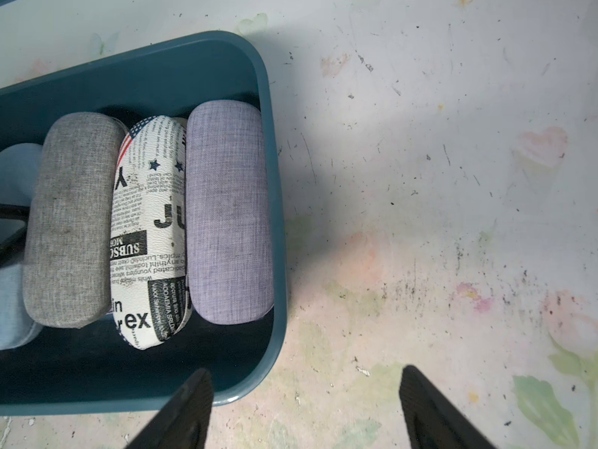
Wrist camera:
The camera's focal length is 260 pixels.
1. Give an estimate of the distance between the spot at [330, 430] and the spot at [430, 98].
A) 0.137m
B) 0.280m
B
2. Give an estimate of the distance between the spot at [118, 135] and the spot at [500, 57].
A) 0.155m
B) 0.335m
B
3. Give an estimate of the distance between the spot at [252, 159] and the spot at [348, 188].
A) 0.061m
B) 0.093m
B
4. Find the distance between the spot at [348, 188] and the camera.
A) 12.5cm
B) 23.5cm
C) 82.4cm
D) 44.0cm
B
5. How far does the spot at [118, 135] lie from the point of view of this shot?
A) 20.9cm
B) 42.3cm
A
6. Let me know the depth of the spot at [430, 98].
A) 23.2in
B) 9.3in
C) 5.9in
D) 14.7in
B
